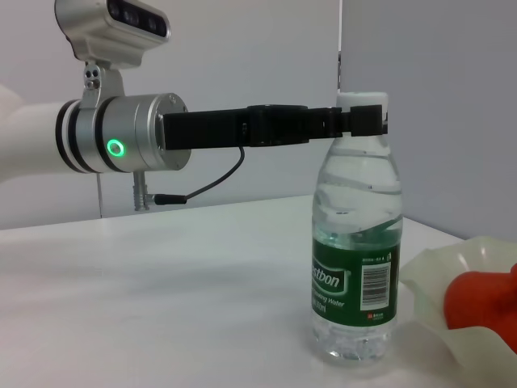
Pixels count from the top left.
> I need the width of the bottle. Round it.
It measures about 0.06 metres.
> How far is the bottle from me, looking through this camera? Round it.
Roughly 0.30 metres.
> Actual length of the bottle, please. Round it.
0.17 metres, roughly.
